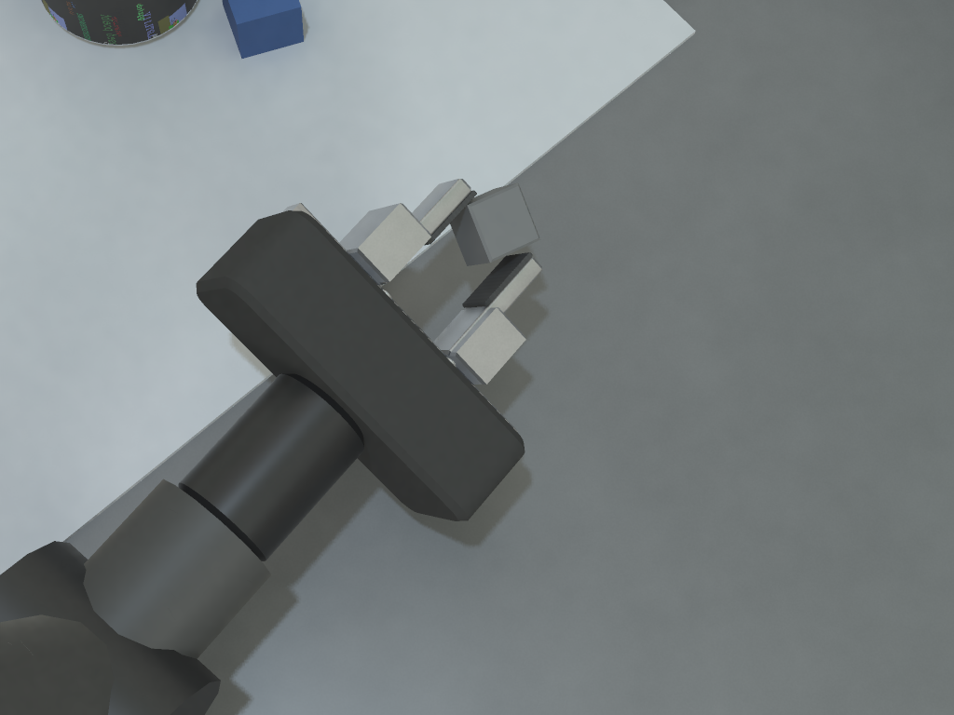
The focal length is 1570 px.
(1) Tell me the distance between the spot at (60, 644) and the cube near (494, 225). Roughly is fine.
Solution: roughly 0.22 m
(2) Give the depth of the spot at (355, 233) relative to the camera. Roughly is fine.
Solution: roughly 0.57 m
(3) how far the spot at (449, 154) from the spot at (803, 612)
Roughly is fine.
Solution: roughly 0.25 m
(4) Of the spot at (449, 154) and the cube near (494, 225), which lies nearer to the camera?
Solution: the cube near (494, 225)
